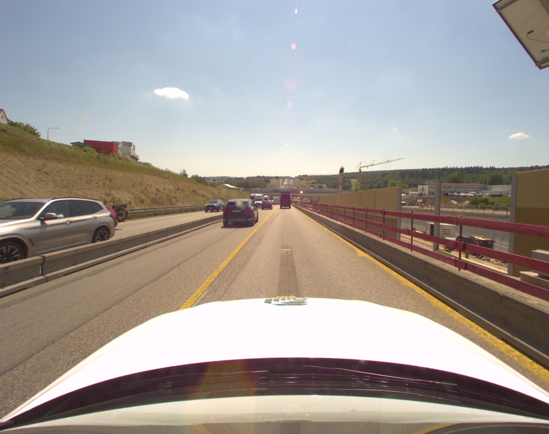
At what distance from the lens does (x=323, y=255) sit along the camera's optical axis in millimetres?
7128

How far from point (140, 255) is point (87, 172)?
3037 cm

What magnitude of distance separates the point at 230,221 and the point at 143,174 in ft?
131

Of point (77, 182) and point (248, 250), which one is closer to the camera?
point (248, 250)

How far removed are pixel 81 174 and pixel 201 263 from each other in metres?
30.8

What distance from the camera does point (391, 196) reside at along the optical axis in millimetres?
20811

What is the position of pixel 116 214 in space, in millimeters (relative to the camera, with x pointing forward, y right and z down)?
(9500, -5590, -113)

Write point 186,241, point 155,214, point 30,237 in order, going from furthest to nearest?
point 155,214, point 186,241, point 30,237

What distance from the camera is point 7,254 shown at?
598 cm

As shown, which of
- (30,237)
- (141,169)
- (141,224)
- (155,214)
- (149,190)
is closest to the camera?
(30,237)

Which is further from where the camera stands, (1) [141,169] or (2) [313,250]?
(1) [141,169]

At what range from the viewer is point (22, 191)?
19.6m

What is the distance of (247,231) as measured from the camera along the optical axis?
42.6 ft

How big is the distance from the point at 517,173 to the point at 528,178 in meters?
0.49

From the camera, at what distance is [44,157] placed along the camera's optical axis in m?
27.1

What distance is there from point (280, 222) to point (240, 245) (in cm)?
897

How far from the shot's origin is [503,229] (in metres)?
4.09

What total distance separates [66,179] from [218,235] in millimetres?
23313

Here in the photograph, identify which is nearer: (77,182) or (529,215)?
(529,215)

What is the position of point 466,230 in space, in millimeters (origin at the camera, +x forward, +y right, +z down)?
(42169, 31420, 2132)

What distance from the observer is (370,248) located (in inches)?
289

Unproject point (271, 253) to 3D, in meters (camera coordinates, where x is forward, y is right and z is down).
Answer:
(7.56, -0.07, 1.02)

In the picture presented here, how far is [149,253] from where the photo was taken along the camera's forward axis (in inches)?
312
